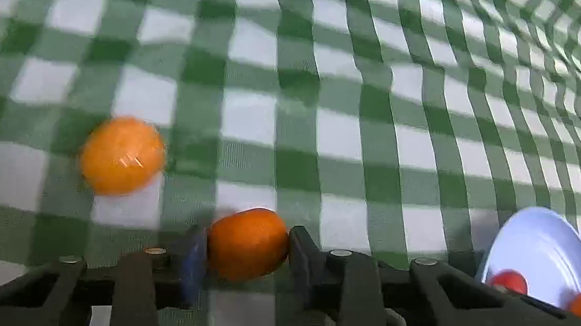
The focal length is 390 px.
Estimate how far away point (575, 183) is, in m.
0.31
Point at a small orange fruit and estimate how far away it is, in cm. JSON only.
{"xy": [122, 156], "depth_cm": 16.9}
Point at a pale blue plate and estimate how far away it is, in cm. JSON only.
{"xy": [535, 243], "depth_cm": 24.2}
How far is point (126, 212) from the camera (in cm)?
18.3
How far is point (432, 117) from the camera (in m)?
0.28
